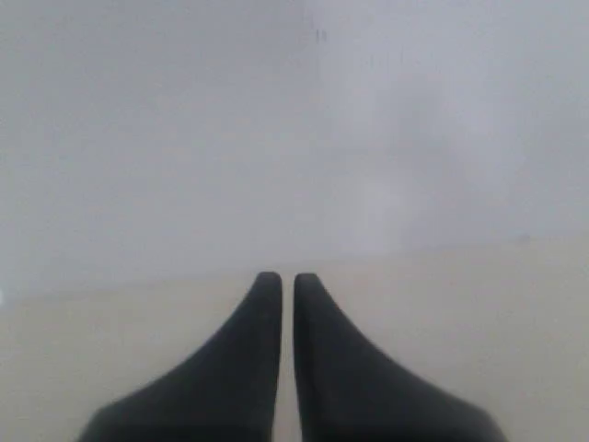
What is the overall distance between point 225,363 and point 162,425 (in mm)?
22

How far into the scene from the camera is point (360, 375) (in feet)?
0.236

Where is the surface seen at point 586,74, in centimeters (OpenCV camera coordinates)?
(26.5, -11.4, 41.3)

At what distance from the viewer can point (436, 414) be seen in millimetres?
57

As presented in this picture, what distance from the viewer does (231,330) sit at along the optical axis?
85 mm

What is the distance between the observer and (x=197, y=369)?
2.74 inches

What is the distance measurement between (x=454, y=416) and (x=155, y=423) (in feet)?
0.117

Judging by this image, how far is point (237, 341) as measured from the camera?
80mm

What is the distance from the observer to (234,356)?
7.5 centimetres

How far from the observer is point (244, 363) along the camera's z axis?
0.073 metres

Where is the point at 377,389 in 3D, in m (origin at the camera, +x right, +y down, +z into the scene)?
(0.012, 0.028, 0.067)

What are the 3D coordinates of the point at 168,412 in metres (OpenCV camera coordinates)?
(-0.015, 0.025, 0.054)

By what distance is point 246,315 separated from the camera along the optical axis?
0.091 metres

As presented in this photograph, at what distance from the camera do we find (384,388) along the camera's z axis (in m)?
0.068
